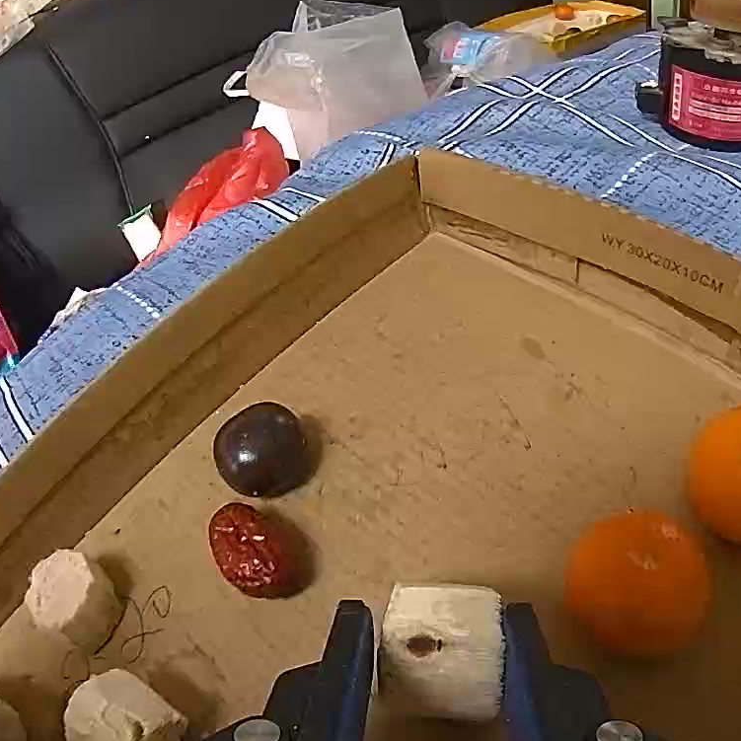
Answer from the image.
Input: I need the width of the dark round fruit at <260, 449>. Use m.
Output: About 0.027 m.
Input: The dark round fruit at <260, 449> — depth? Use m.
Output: The dark round fruit at <260, 449> sits about 0.161 m away.
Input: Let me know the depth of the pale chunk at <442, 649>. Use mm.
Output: I'd say 110 mm.
